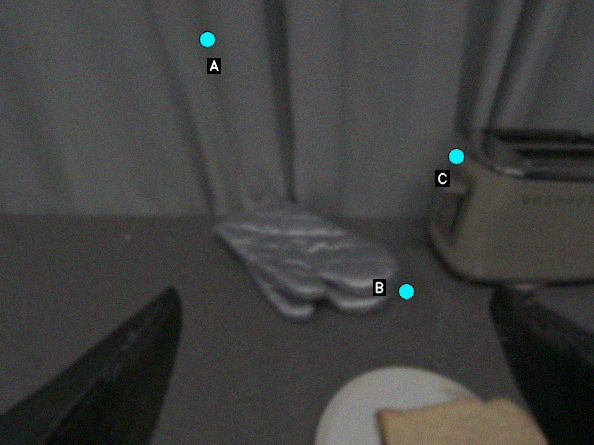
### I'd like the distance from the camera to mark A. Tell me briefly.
I'd say 53.1 centimeters.

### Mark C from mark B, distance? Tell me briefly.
Just about 20.0 centimeters.

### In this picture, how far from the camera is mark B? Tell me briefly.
Around 52.5 centimeters.

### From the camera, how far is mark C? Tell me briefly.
50.3 centimeters, roughly.

